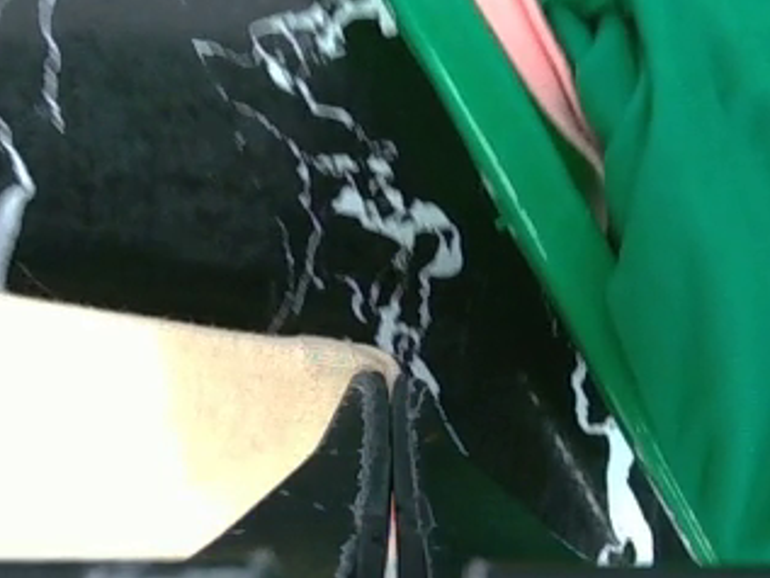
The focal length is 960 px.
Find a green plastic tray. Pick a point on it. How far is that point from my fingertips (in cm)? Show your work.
Where the fingertips would meet: at (389, 401), depth ≈ 14.9 cm
Green plastic tray: at (545, 207), depth ≈ 15.4 cm
Forward = object depth - fingertip depth = 15.4 - 14.9 = 0.5 cm
Right of the fingertips ≈ 2.5 cm
Down from the fingertips ≈ -3.1 cm
Total distance = sqrt(forward^2 + right^2 + down^2) = sqrt(0.5^2 + 2.5^2 + (-3.1)^2) = 4.0 cm
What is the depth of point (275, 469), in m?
0.182
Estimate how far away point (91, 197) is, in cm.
21.4
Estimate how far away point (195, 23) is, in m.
0.216
